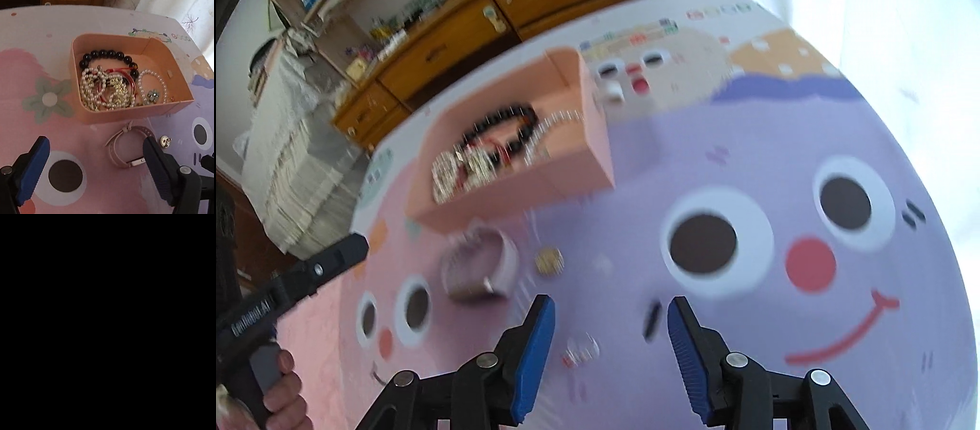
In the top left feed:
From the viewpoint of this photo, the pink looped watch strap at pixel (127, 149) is 22 cm away.
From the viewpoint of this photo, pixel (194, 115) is 29 cm away.
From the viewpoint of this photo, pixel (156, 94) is 25 cm away.
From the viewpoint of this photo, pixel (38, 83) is 22 cm away.
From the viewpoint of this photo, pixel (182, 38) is 40 cm away.
